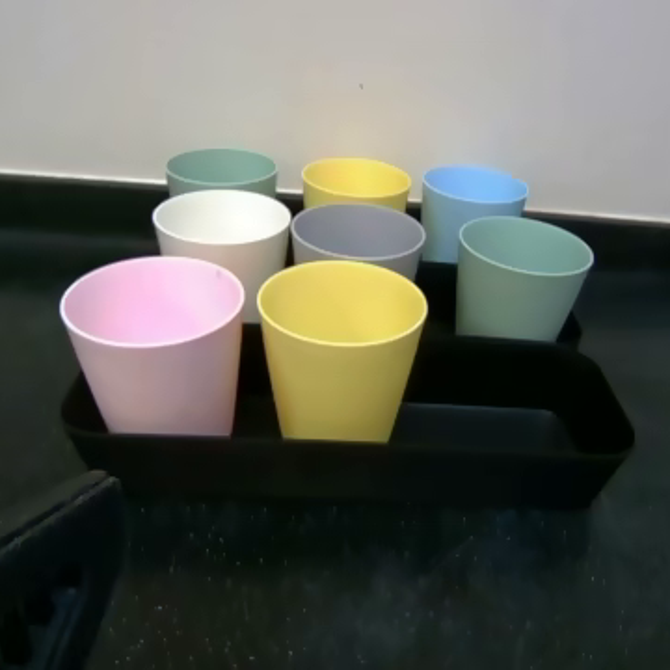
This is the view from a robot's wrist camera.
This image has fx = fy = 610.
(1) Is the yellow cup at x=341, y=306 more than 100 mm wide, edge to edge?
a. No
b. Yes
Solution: a
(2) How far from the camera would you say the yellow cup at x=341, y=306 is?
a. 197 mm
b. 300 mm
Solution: b
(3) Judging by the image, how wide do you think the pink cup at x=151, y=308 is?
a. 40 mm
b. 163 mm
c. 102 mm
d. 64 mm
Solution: d
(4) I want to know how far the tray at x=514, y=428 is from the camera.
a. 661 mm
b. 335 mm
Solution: b
